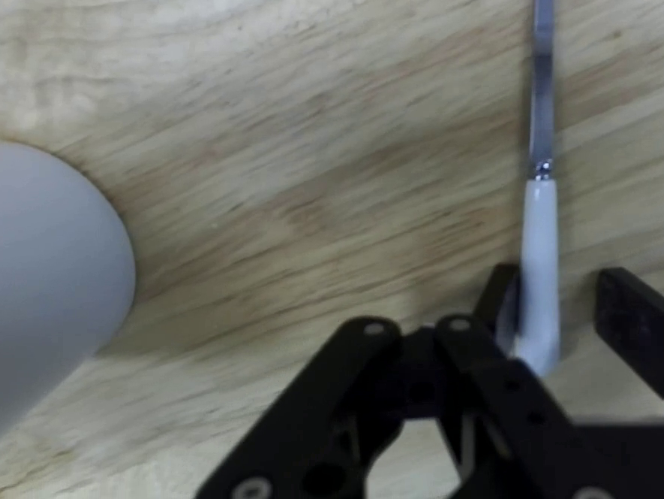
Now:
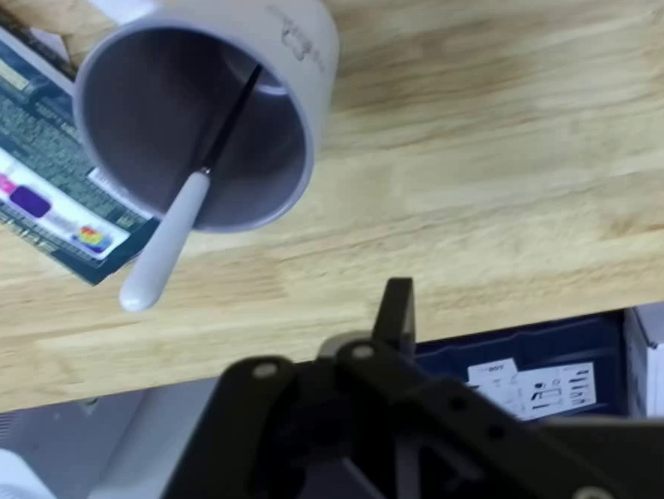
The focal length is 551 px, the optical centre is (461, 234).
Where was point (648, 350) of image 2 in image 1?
out of view
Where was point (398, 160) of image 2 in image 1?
hidden
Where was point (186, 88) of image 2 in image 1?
out of view
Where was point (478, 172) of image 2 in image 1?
hidden
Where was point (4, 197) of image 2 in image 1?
out of view
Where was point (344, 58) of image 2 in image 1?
[152, 266]
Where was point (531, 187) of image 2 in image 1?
hidden
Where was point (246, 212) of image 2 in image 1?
out of view
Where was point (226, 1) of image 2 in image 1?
out of view
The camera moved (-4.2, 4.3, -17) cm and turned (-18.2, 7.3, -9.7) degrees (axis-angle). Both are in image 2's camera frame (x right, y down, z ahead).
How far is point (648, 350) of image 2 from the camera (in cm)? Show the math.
Match in image 1: out of view, so can't triangulate
Depth by eye ≈ 67.3 cm
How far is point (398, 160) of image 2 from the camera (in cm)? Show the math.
Match in image 1: hidden, so can't triangulate
Depth by eye ≈ 35.4 cm
